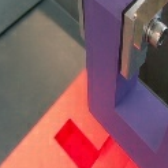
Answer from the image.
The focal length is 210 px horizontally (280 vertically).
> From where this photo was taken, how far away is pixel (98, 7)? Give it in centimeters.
Maybe 12.8cm.
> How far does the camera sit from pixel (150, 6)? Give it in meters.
It's 0.113m away.
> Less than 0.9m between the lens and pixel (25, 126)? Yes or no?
yes
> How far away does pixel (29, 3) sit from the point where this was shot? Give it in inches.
About 20.5in.
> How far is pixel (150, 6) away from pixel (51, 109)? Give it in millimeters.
They're about 258mm apart.
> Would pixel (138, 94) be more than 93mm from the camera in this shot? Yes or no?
yes
